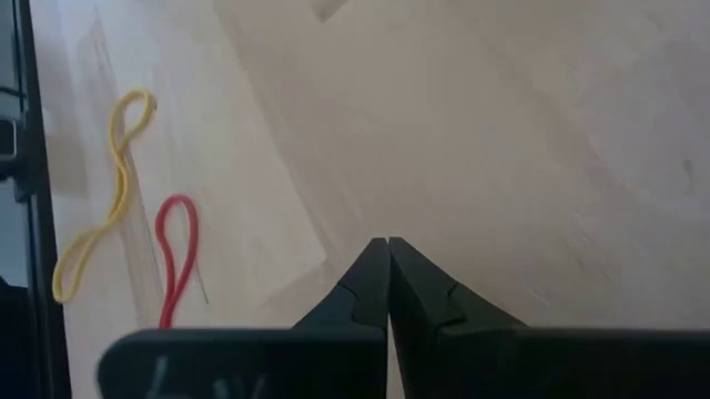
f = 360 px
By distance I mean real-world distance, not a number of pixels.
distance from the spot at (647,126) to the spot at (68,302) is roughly 30 cm
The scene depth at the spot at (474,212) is 12 cm.
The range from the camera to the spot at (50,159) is 27 cm.
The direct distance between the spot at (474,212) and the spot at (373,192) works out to 4 cm.
